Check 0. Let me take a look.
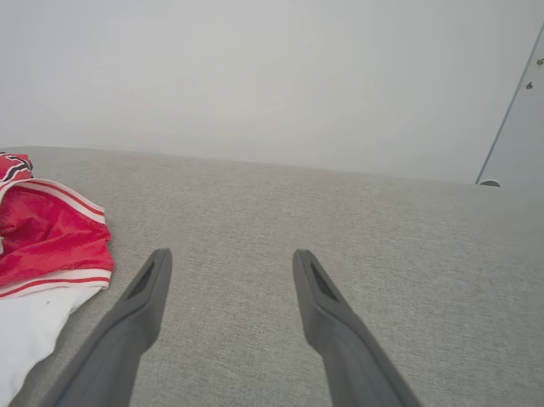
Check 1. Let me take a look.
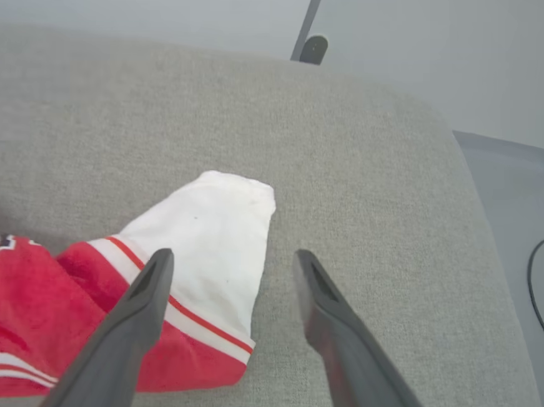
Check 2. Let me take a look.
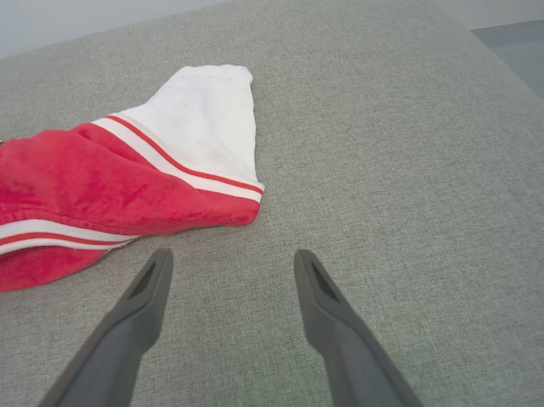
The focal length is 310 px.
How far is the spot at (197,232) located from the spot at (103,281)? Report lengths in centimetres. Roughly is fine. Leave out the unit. 6
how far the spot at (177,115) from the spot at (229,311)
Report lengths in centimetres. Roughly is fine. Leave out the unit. 13
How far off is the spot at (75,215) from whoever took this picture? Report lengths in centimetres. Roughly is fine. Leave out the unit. 15
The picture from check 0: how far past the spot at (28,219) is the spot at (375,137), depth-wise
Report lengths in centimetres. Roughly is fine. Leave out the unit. 37
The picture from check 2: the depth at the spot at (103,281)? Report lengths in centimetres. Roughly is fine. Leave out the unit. 17
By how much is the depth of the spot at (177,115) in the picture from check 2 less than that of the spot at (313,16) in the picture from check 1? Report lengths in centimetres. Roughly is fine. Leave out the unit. 36
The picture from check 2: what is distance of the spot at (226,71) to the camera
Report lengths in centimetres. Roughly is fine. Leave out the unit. 24
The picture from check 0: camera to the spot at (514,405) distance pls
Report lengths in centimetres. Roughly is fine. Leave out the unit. 18
